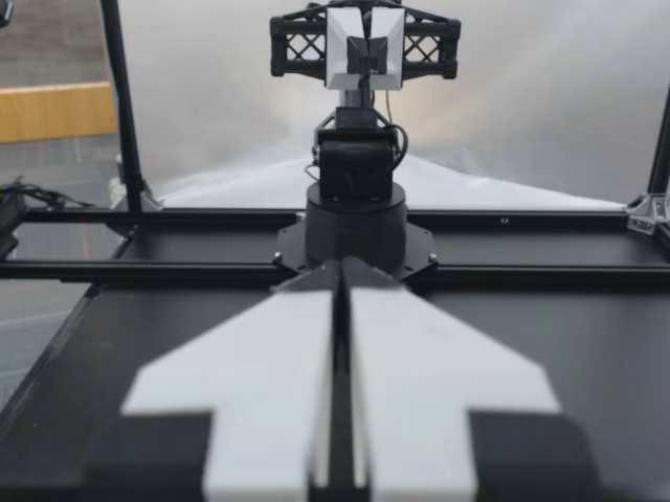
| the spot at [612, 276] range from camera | 27 inches. |
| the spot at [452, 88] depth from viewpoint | 37 inches. |
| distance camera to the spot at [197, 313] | 25 inches. |
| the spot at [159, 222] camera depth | 33 inches. |
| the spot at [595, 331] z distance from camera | 24 inches. |
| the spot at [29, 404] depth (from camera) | 20 inches. |
